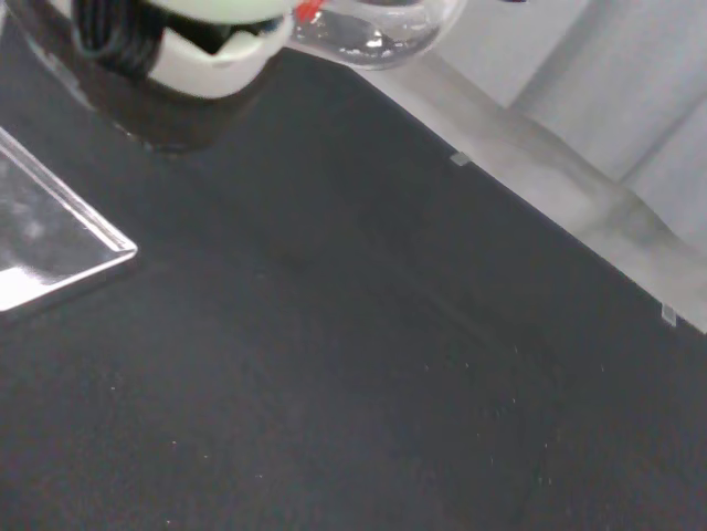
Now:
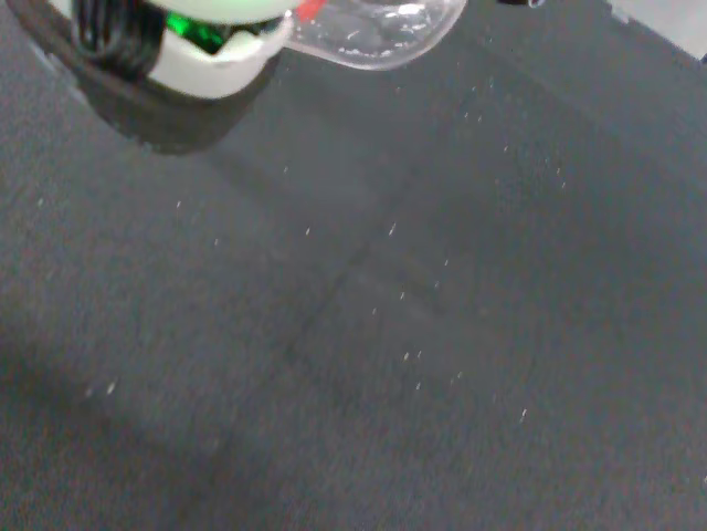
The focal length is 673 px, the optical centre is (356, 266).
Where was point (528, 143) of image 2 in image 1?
[595, 499]
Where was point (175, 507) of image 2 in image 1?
out of view
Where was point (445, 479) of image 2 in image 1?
out of view
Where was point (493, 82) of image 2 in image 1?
[568, 434]
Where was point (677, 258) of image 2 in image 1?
out of view
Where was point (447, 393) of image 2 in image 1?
out of view
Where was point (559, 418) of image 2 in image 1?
out of view
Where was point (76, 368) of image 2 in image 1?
out of view
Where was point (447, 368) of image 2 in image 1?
out of view
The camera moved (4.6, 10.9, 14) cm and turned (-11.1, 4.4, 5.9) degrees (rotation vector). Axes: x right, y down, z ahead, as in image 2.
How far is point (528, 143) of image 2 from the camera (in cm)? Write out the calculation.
In image 1: (595, 499)
Lens distortion: small
Without the rotation = (595, 499) rotated by (11.1, -4.4, -5.9) degrees = (544, 336)
Shift in y = 336 - 143 = 193 px
Pixels from centre = 336 - 266 = 70 px
Depth = (focal length * move down - pixels from centre * move ahead) / shift = (673 * 10.9 - 70 * 14) / 193 = (7335.7 - 980) / 193 = 6355.7 / 193 = 32.9 cm
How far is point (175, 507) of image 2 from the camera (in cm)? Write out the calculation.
In image 1: out of view, so can't triangulate
Depth ≈ 13.6 cm
